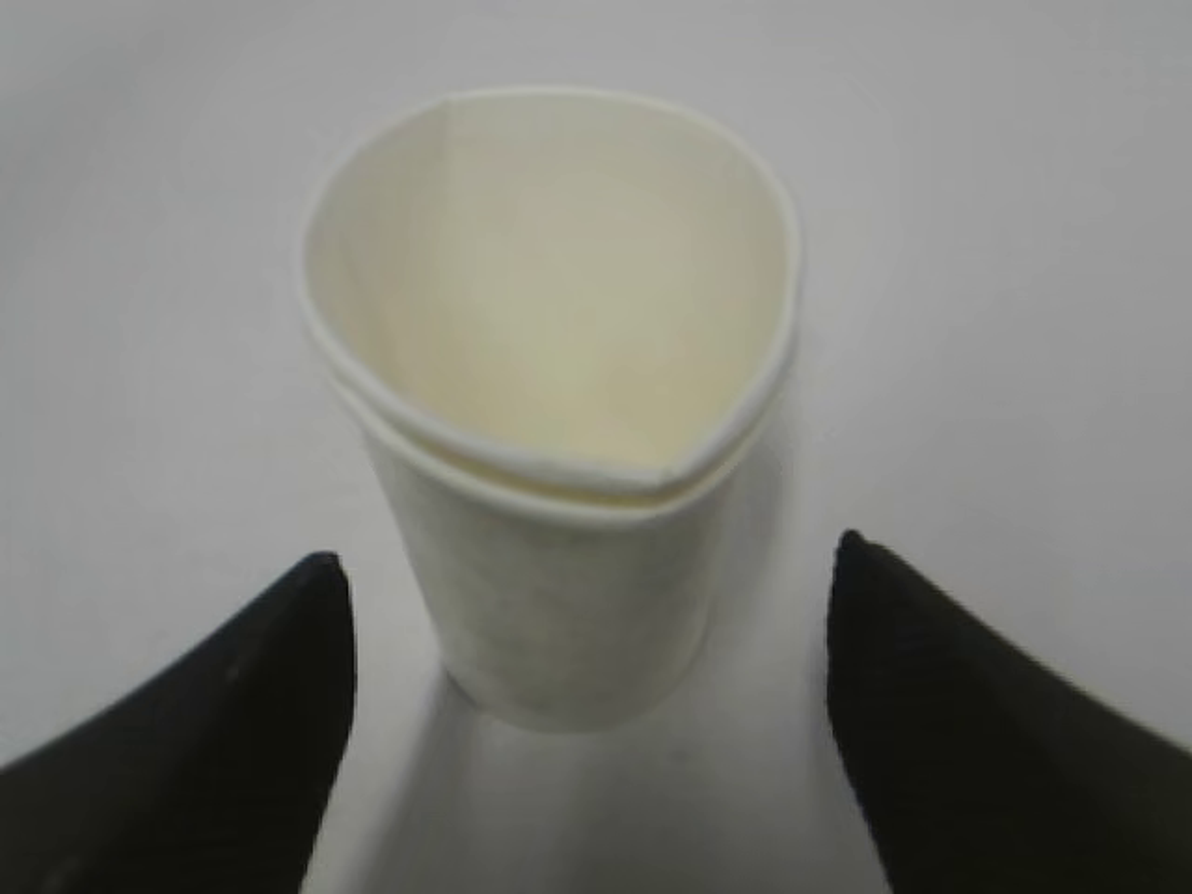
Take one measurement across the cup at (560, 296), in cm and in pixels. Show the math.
True span ≈ 10.1 cm
Endpoints: (476, 91), (701, 637)
Apparent span = √((701 − 476)² + (637 − 91)²) = 591 px
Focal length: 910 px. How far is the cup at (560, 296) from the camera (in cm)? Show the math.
Depth = focal length × true span ÷ apparent span = 910 × 10.1 ÷ 591 = 15.6 cm
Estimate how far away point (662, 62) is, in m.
0.334
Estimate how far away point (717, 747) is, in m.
0.162
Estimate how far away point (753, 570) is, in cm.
18.6
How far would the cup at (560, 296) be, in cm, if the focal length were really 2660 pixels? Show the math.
Depth = focal length × true span ÷ apparent span = 2660 × 10.1 ÷ 591 = 45.5 cm
